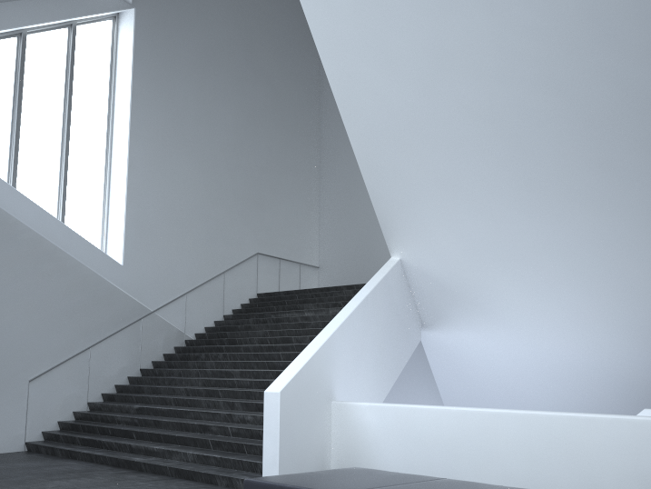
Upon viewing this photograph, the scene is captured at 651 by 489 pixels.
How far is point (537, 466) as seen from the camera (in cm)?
931

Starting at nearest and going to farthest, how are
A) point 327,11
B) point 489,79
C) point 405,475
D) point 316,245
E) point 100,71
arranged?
1. point 405,475
2. point 489,79
3. point 327,11
4. point 100,71
5. point 316,245

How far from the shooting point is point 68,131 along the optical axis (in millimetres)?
16762

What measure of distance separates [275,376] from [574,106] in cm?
710

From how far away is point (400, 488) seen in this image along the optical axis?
6.68m

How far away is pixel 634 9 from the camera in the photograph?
8.66m

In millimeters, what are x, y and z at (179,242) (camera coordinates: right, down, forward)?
(-3455, -53, 18937)

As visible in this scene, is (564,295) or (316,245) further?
(316,245)

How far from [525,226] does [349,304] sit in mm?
3051

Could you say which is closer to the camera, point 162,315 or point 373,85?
point 373,85

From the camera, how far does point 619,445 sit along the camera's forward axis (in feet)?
28.5

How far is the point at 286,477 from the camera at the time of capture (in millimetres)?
7238

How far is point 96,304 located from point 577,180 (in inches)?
394

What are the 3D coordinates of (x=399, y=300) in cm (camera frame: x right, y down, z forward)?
(140, 107, 1545)

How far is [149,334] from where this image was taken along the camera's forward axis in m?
17.8

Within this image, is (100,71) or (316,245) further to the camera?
(316,245)

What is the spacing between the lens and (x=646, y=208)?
35.1ft

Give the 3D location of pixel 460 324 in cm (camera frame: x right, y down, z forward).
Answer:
(269, 160, 1612)

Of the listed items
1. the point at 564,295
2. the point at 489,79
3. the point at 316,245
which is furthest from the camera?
the point at 316,245

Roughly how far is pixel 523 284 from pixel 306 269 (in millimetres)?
11093

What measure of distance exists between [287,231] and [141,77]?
689 centimetres

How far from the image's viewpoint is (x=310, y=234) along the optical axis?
80.3 feet

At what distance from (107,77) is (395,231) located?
7749mm
